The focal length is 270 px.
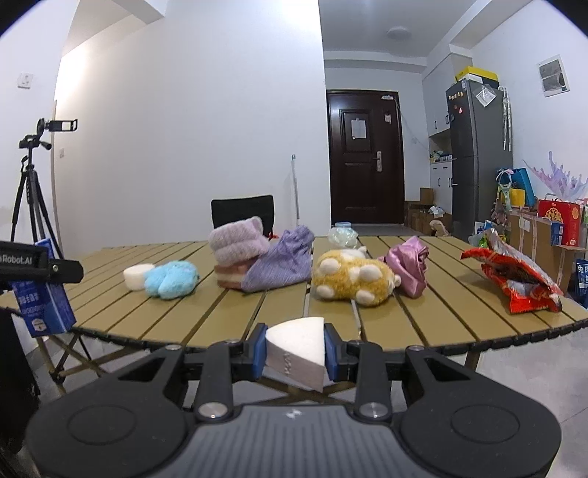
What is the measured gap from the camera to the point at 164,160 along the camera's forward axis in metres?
1.882

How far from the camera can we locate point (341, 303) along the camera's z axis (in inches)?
13.14

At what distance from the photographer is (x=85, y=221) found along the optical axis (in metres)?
2.095

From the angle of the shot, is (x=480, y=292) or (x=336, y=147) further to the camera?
(x=336, y=147)

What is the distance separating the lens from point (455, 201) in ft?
8.599

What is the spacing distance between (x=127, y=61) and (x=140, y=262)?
244.7cm

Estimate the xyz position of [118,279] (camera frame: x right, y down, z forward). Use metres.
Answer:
(-0.353, 0.028, 0.463)

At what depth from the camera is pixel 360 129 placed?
373.6 cm

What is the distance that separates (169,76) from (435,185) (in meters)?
3.735

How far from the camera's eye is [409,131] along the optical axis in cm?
363.5

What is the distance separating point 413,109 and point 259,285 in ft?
14.569

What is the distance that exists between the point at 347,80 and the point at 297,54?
8.244 feet

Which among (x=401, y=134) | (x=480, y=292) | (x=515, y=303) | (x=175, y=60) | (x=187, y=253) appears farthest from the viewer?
(x=401, y=134)

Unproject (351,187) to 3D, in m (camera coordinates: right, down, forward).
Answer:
(0.858, -1.190, 3.997)

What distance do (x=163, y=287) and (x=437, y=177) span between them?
413.9 cm

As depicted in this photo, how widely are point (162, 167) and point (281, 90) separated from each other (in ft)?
3.581

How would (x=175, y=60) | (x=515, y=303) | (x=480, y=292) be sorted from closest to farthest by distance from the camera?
1. (x=515, y=303)
2. (x=480, y=292)
3. (x=175, y=60)

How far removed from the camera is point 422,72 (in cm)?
321.8

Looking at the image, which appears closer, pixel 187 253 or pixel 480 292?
pixel 480 292

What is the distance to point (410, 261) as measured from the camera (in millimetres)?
325

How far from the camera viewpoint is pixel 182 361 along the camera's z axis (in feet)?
0.276

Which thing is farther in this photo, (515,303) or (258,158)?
(258,158)

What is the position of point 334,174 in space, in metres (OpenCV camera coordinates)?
(0.598, -1.394, 3.971)
